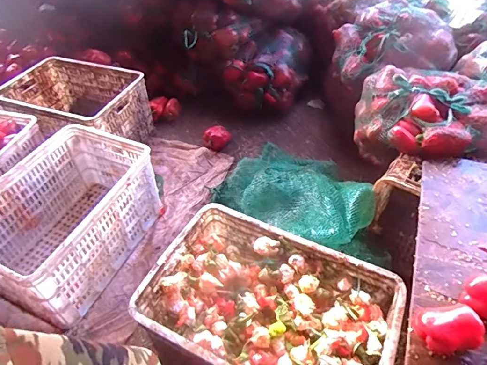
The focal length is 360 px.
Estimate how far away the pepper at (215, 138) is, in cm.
154.0
